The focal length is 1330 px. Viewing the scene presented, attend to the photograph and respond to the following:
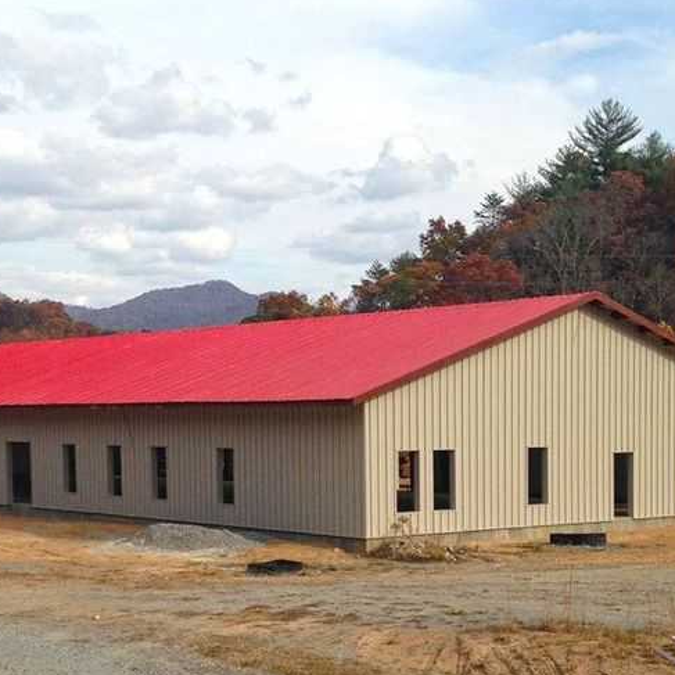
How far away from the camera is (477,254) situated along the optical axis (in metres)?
68.7

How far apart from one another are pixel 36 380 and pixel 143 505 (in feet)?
26.4

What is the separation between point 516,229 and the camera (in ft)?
235

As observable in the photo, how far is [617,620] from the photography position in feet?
49.6

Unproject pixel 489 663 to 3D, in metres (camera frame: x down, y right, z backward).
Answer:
(3.08, 1.44, -12.57)

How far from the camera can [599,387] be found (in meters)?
29.8

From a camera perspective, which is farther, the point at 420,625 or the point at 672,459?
the point at 672,459

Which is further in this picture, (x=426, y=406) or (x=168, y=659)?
(x=426, y=406)

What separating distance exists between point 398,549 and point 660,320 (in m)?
38.8

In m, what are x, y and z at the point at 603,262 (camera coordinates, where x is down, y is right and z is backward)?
(-3.70, 13.24, -67.67)

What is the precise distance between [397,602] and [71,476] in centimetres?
1714

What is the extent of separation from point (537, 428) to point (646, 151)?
53.3 metres

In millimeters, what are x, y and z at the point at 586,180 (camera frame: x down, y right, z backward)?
(-9102, 14534, -79527)

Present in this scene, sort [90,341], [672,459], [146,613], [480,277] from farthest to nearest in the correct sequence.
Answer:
[480,277]
[90,341]
[672,459]
[146,613]

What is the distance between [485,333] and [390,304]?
40619 mm

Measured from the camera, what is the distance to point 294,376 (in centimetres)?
2821

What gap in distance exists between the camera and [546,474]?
93.5 feet

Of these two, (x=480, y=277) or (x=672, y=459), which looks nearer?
(x=672, y=459)

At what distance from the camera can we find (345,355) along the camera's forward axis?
29498 millimetres

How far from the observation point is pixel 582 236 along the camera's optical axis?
6878 centimetres

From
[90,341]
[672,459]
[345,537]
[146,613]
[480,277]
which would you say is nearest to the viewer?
[146,613]

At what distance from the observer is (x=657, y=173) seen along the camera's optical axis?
243 feet

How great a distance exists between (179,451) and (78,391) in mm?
4974
